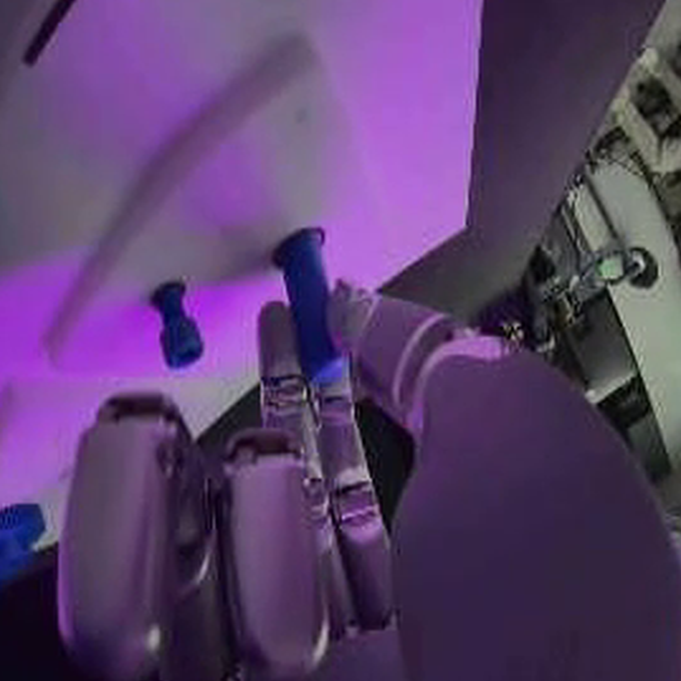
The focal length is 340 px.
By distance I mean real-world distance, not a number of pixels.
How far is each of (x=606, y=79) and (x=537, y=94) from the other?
53mm

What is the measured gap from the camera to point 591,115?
6.15 inches

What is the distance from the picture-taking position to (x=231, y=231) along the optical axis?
4.29 inches

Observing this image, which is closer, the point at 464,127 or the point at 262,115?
the point at 262,115

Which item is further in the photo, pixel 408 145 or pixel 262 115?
pixel 408 145

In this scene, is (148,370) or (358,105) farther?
(148,370)

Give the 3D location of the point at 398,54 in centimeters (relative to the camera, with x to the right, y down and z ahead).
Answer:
(1.3, -6.8, 8.9)

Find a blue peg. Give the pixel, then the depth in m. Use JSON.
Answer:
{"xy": [302, 305], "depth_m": 0.128}

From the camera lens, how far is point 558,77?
121 mm

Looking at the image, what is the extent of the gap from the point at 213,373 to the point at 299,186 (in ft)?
0.362

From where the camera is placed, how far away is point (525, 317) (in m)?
0.517

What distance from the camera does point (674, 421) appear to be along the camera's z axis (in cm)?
193.8

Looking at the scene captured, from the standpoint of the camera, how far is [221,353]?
6.86 inches

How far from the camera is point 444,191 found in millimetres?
167

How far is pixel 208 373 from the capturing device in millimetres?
185

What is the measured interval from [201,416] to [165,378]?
8.5 cm

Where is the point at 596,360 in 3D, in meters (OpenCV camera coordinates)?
(1.008, 0.026, 1.104)

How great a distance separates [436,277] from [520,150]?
12.2 centimetres
